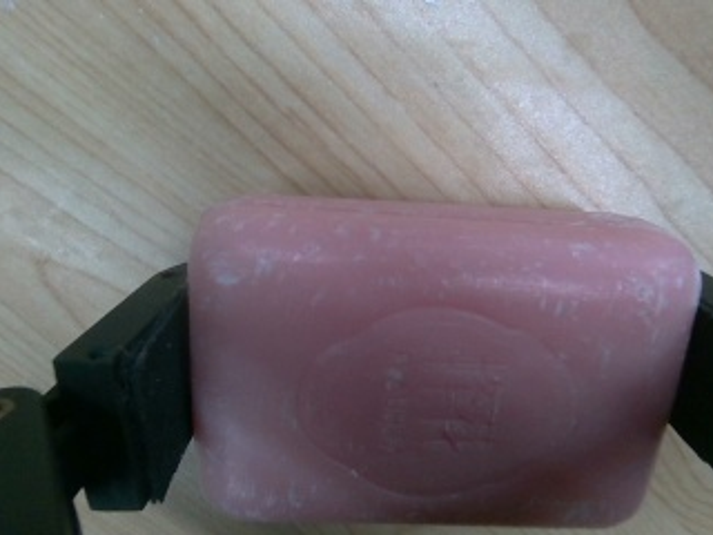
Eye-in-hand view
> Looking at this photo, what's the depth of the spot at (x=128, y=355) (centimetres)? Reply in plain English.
The spot at (x=128, y=355) sits about 6.3 cm away.
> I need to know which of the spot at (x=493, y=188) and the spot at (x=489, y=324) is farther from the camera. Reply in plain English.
The spot at (x=493, y=188), I'd say.
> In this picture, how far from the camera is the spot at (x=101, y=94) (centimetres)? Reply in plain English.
I'd estimate 9.6 cm.
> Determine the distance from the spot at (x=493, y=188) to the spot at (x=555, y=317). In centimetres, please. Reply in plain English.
That's roughly 3.9 cm.
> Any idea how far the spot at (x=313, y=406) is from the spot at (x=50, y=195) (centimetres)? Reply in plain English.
It's about 7.3 cm.
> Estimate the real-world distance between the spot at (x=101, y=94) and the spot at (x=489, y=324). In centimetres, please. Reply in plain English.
Approximately 8.5 cm.
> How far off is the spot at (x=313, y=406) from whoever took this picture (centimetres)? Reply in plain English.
It's 6.8 cm away.
